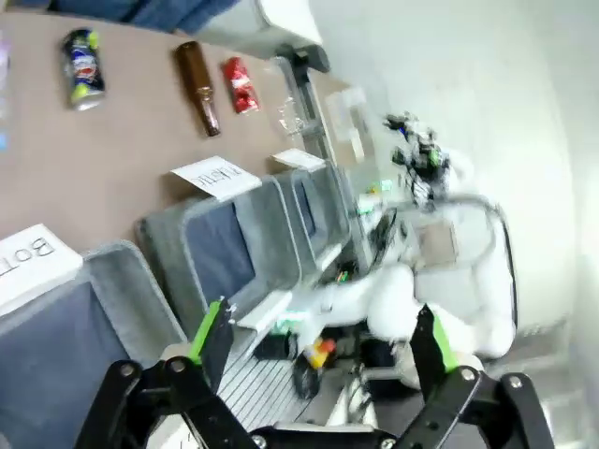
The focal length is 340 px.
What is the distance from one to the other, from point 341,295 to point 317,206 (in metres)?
0.266

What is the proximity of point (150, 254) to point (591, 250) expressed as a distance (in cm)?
392.0

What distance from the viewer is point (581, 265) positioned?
2.704 metres

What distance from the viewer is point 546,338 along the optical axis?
3.001 metres

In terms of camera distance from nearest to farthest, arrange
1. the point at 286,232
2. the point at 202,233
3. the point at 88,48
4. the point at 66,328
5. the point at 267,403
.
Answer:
the point at 66,328, the point at 88,48, the point at 202,233, the point at 286,232, the point at 267,403

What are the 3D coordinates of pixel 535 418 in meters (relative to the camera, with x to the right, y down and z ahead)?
(0.067, 0.053, 0.068)

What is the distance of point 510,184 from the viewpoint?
285.9cm

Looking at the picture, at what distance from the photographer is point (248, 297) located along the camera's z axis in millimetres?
644

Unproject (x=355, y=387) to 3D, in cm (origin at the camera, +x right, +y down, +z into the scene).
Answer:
(21.5, 61.3, 120.8)

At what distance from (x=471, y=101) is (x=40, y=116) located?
3310 mm

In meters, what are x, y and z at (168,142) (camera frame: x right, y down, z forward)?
(-0.225, -0.148, 0.539)

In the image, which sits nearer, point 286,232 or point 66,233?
point 66,233

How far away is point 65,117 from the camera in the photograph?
0.364m

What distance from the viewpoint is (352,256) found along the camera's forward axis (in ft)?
6.920

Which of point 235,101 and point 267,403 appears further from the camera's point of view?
point 267,403

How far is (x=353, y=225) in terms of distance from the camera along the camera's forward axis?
2.027 m

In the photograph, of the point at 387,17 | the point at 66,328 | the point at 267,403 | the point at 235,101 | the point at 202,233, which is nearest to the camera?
the point at 66,328

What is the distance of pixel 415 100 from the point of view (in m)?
3.003

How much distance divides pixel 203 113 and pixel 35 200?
0.362 m

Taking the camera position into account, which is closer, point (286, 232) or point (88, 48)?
point (88, 48)

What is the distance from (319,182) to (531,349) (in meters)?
3.525

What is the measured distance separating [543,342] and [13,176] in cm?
428.9

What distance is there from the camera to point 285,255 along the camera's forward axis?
695mm
